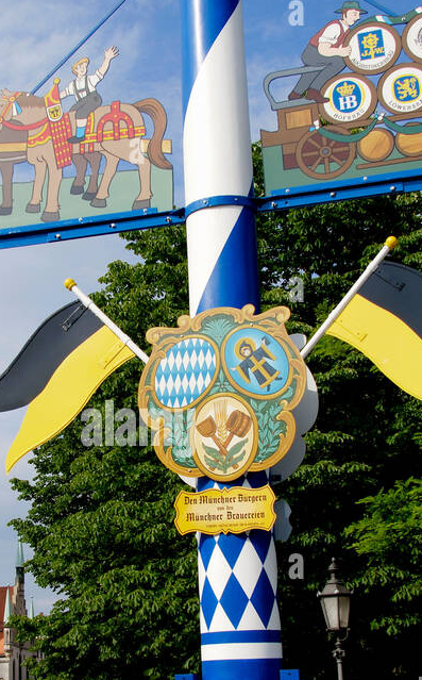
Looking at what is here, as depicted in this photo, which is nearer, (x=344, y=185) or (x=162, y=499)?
(x=344, y=185)

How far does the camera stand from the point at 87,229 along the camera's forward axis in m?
8.15

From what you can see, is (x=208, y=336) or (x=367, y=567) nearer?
(x=208, y=336)

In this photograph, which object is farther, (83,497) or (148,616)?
(83,497)

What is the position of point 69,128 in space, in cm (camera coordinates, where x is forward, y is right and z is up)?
(839, -97, 144)

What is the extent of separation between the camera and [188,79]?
8.50 m

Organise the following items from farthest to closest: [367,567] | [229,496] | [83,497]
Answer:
[83,497] > [367,567] > [229,496]

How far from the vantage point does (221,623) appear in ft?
24.3

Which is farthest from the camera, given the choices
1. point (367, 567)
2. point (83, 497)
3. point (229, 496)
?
point (83, 497)

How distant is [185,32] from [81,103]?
0.89 metres

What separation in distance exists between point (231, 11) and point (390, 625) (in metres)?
12.4

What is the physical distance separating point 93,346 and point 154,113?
1.68 meters

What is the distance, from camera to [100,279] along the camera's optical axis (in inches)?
1095

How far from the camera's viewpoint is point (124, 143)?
27.4 ft

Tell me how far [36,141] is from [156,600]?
13297mm

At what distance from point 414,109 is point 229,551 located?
3.10 m

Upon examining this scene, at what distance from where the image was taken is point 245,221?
8196 millimetres

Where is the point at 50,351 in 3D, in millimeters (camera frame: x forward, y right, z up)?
(8759, -1171, -84)

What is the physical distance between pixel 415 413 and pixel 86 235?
12515 millimetres

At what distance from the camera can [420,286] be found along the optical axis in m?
8.47

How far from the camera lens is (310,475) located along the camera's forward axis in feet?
63.4

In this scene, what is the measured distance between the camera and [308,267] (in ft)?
74.5

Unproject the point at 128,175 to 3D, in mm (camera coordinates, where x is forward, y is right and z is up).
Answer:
(8264, -564, 1104)
